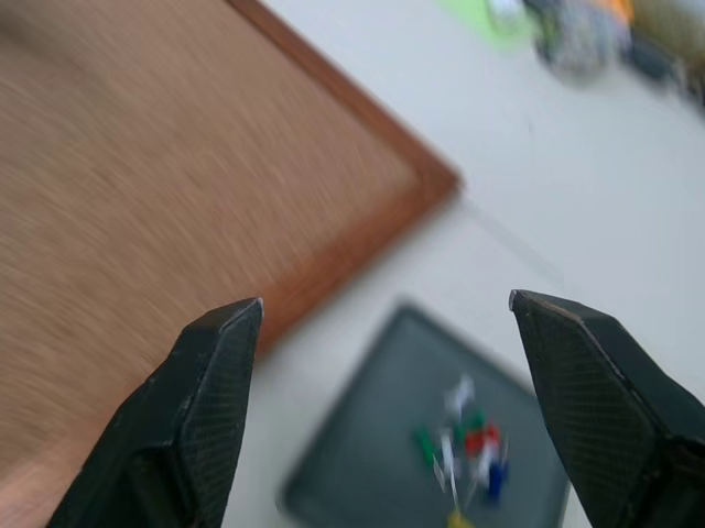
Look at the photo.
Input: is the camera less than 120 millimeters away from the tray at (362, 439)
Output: no
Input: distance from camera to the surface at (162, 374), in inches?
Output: 2.6 inches
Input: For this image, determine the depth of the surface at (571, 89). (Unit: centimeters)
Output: 33.5 centimeters
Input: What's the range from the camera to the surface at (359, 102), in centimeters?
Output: 22.9 centimeters
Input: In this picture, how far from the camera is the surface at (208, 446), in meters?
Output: 0.067 meters
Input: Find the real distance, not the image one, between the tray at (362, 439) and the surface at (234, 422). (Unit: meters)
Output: 0.084 meters
